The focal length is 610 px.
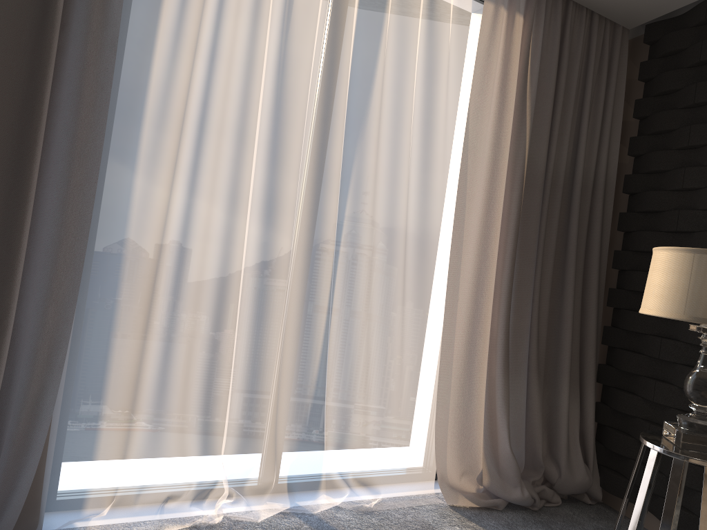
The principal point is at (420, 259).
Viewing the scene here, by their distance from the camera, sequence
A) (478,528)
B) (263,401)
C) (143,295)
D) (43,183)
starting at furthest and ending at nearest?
(478,528)
(263,401)
(143,295)
(43,183)

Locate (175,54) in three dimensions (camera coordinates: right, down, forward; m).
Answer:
(-0.84, -0.70, 2.09)

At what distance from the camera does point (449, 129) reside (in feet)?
9.10

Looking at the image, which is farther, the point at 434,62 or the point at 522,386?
the point at 522,386

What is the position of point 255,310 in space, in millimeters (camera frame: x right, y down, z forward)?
(-638, 199, 2354)

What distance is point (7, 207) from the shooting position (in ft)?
5.81

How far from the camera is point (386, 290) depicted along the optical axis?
2.63 metres

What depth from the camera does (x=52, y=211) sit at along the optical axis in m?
1.87

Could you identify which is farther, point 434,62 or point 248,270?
point 434,62

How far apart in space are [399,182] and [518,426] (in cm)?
129

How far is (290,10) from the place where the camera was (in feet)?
7.55

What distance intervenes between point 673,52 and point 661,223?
858mm

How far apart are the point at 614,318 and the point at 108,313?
2.34 meters

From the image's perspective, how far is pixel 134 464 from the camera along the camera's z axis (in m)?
2.18

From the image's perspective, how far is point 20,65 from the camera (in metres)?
1.80

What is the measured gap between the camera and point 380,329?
2.64m

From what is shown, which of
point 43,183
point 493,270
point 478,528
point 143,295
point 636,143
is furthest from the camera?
point 636,143

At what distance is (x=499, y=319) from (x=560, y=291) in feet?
1.49

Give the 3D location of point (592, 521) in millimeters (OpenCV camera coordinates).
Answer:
(800, 1225, 2834)

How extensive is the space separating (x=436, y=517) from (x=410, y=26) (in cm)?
211

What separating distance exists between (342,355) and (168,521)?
87 cm

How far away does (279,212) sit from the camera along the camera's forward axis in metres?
2.31

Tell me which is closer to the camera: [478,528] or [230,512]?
[230,512]
